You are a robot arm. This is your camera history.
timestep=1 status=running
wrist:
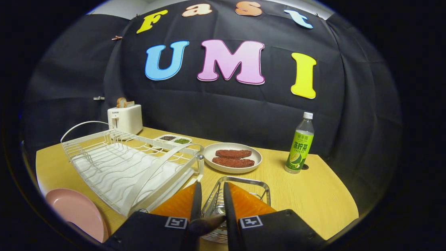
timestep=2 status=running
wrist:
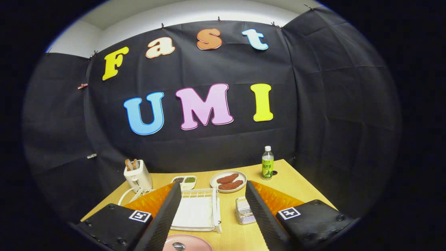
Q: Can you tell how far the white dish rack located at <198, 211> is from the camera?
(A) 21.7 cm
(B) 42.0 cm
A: (B) 42.0 cm
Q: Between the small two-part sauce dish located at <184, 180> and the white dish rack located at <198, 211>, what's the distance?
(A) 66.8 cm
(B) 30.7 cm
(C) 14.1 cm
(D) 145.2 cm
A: (B) 30.7 cm
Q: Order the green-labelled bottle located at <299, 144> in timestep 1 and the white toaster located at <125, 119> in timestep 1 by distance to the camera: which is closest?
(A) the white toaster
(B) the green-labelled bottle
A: (B) the green-labelled bottle
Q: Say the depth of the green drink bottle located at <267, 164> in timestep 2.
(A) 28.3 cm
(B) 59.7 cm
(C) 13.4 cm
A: (B) 59.7 cm
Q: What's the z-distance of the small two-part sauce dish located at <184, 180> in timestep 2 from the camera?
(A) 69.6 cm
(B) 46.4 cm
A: (A) 69.6 cm
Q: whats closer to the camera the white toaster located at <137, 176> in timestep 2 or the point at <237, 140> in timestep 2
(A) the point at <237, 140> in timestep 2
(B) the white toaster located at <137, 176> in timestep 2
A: (B) the white toaster located at <137, 176> in timestep 2
